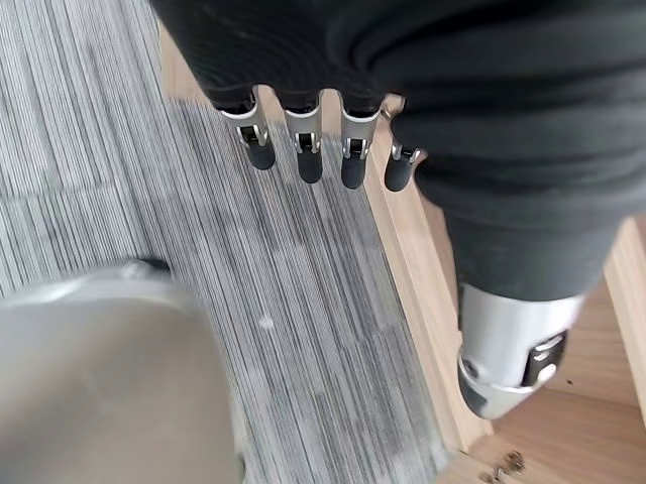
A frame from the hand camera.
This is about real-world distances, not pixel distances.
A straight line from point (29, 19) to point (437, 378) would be 1045 mm long.
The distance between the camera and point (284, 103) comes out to 130 mm.
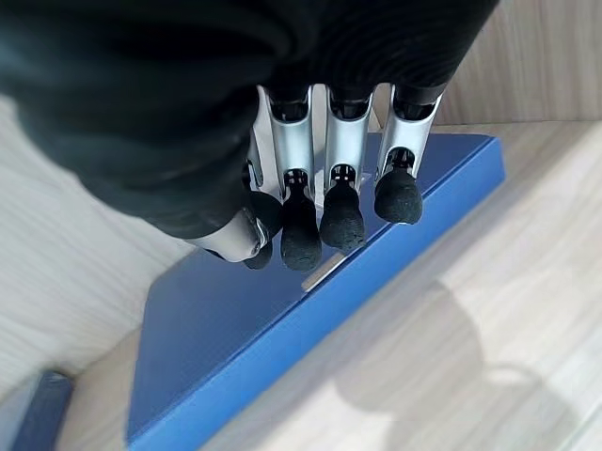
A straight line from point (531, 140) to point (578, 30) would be 79 mm long.
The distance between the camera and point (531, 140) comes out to 245 mm.
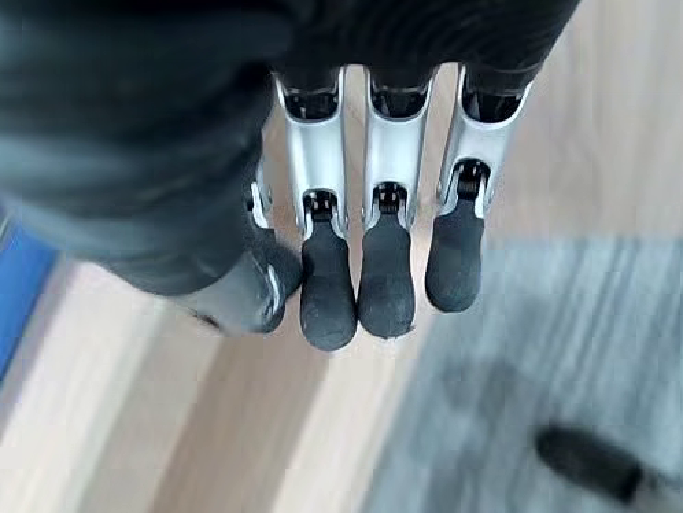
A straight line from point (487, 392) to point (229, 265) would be 599 mm long.
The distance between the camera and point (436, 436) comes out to 607 mm.
